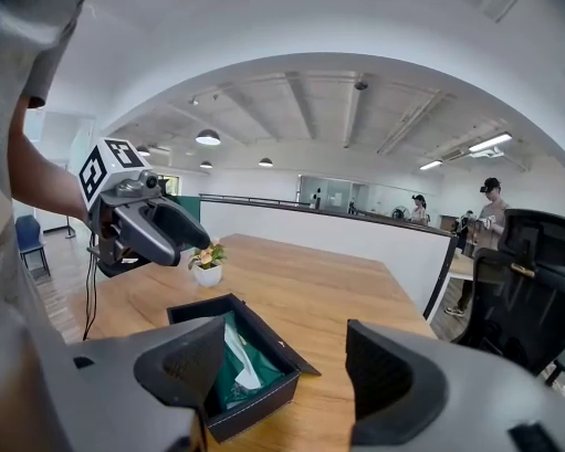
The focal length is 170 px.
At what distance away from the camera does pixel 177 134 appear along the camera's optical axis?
4.943m

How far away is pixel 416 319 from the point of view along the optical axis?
0.387 metres

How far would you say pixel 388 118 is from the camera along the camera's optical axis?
3551 mm

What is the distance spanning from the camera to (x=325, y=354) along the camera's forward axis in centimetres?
28.4

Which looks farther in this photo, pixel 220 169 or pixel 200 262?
pixel 220 169

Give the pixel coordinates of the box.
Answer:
(248, 396)

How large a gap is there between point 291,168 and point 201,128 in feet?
11.033

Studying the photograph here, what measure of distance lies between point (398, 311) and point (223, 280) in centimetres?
60.0

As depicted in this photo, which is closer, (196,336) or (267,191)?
(196,336)

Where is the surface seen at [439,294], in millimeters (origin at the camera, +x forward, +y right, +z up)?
(927, 1209, -508)

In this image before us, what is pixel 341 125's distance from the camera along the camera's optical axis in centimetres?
455.8

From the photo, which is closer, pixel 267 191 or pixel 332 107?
pixel 332 107

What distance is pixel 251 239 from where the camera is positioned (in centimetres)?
111.0

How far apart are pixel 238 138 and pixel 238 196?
2178mm

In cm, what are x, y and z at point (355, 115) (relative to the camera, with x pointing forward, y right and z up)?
(387.8, 192.2, 300.6)

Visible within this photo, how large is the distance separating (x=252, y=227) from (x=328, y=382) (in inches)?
41.46

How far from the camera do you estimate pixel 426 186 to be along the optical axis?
4.972 metres

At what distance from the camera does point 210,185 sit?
668.2 cm

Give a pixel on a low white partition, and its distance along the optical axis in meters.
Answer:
[376, 231], 0.933 meters
